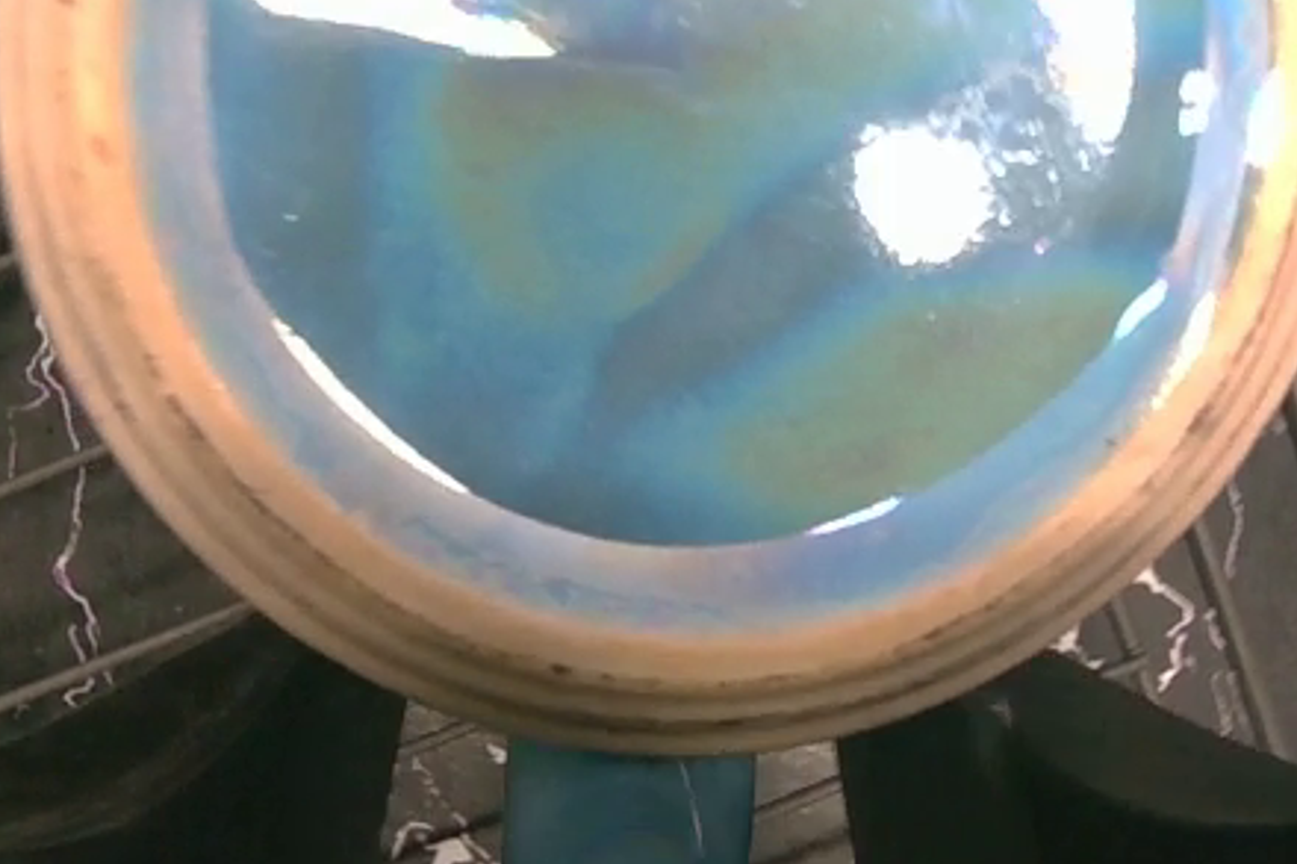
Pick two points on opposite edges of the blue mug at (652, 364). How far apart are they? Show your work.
Physical size ~ 7.3 cm
Endpoints: (69, 364), (1295, 364)
Apparent size = 1295 - 69 = 1226 px
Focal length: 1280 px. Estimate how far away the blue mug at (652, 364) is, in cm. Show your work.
Distance from the camera = focal length * physical size / apparent size = 1280 * 7.3 / 1226 = 7.6 cm
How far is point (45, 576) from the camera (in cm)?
21.4
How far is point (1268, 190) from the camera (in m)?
0.074
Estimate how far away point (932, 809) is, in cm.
9.7
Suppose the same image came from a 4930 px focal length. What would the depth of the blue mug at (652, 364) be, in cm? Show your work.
Distance from the camera = focal length * physical size / apparent size = 4930 * 7.3 / 1226 = 29.4 cm
